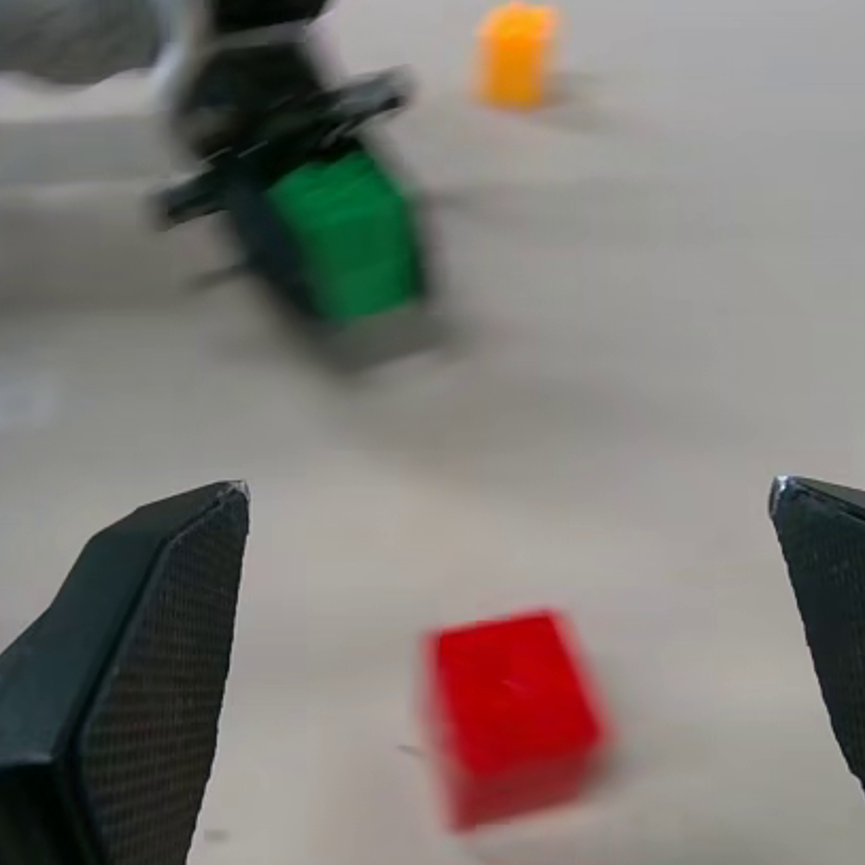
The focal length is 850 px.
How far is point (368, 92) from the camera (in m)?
0.302
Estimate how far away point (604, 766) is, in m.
0.183
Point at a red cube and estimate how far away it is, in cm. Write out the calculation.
Pixel: (515, 723)
Edges: (488, 621), (536, 808)
Size in the image = √((536 − 488)² + (808 − 621)²) = 193 px
True size ≈ 3.9 cm
Depth = focal length × true size ÷ size in the image = 850 × 3.9 ÷ 193 = 17.2 cm
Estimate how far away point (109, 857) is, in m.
0.061
